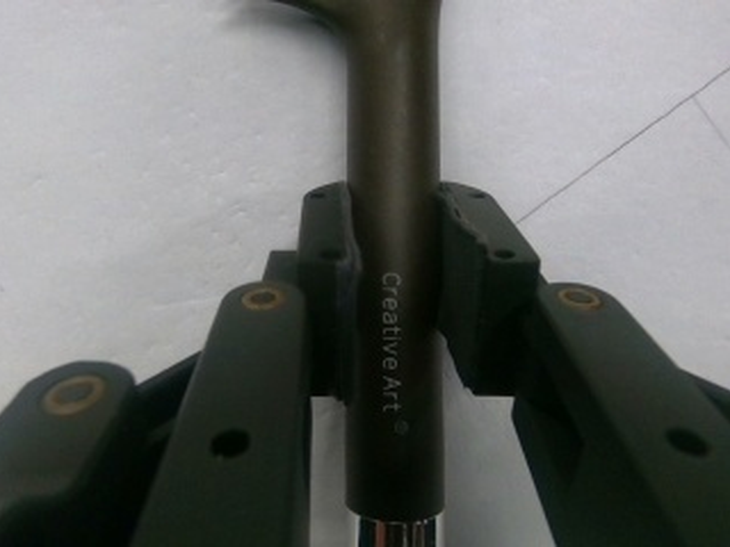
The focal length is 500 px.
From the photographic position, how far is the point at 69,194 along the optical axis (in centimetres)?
10.7

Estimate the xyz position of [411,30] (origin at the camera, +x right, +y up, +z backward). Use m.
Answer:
(0.009, 0.045, -0.091)

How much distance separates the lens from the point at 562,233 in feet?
0.366

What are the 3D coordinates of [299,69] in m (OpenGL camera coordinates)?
(-0.014, 0.045, -0.110)

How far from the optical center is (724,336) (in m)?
0.113

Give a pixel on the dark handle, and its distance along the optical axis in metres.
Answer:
[395, 229], 0.089 metres

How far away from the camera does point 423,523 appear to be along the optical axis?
8.8cm

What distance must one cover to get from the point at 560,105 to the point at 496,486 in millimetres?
87

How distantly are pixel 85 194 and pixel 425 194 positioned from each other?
0.074 meters

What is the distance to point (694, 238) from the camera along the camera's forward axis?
113mm

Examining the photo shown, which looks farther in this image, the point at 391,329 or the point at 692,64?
the point at 692,64

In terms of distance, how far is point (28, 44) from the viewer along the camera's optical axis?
0.351ft

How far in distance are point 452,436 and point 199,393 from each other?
0.066 metres

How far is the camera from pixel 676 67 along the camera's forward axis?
11.4cm

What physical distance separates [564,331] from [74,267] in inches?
3.88

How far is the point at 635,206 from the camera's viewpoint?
0.369ft

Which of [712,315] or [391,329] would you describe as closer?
[391,329]

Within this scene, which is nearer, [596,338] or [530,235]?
[596,338]
